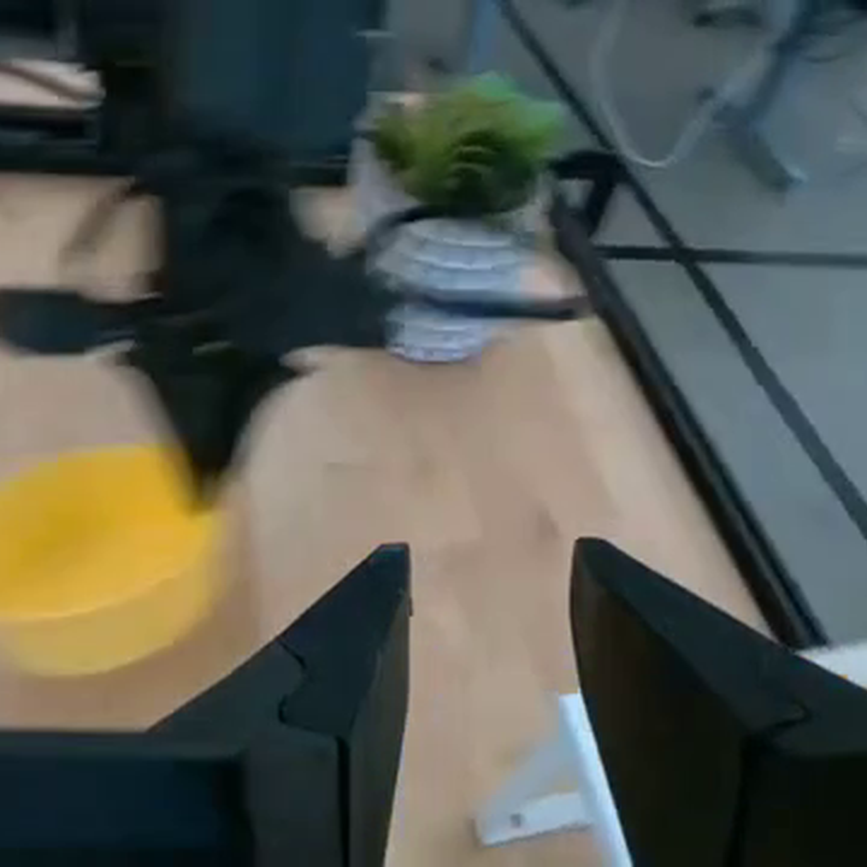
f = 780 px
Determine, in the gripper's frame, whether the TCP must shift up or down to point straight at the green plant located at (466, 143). up
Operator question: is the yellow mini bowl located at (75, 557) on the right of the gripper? no
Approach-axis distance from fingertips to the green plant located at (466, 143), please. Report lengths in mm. 406mm
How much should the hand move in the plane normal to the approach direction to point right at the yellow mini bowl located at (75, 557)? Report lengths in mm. left: 170mm; down: 127mm
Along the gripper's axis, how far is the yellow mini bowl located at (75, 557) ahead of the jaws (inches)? 9.1in
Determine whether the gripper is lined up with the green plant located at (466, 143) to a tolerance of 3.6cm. no
